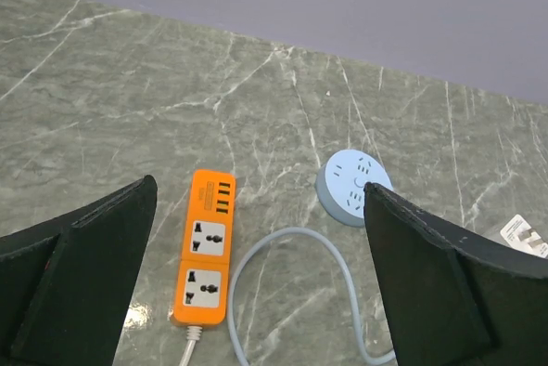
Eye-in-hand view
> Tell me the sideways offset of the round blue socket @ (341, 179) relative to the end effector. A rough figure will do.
4 in right
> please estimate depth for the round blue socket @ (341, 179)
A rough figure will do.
19 in
